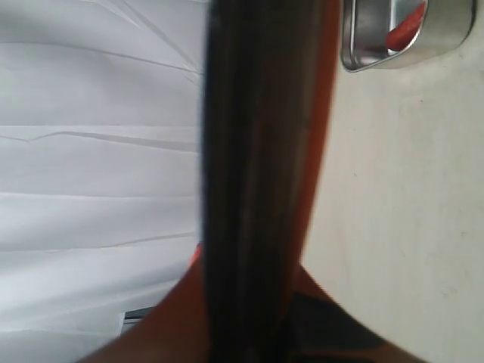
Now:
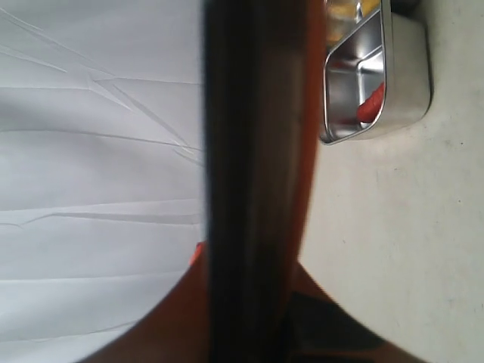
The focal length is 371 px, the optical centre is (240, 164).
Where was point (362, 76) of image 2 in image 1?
[396, 0]
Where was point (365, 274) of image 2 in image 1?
[373, 207]
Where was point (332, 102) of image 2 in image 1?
[360, 26]
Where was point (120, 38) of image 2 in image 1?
out of view
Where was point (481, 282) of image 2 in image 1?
out of view
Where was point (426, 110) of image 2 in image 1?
[465, 37]
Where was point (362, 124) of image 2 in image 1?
[390, 51]
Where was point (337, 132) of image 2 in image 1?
[362, 59]
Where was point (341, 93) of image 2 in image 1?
[371, 17]
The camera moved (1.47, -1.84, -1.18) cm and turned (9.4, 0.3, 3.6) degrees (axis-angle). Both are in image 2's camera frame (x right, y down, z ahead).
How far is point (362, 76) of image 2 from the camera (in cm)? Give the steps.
Same point in image 1: (396, 0)
Lens distortion: small
Without the rotation = (396, 0) rotated by (-9.4, -0.3, -3.6) degrees = (377, 60)
Shift in y = 60 - 76 = -16 px
Pixels from centre = 60 - 164 = -104 px
Depth = (focal length * move down - pixels from centre * move ahead) / shift = (371 * (-1.84) - (-104) * (-1.18)) / (-16) = (-682.64 - 122.72) / (-16) = -805.36 / (-16) = 50.3 cm
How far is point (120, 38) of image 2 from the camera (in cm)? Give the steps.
Same point in image 1: out of view, so can't triangulate
Depth ~ 79.5 cm
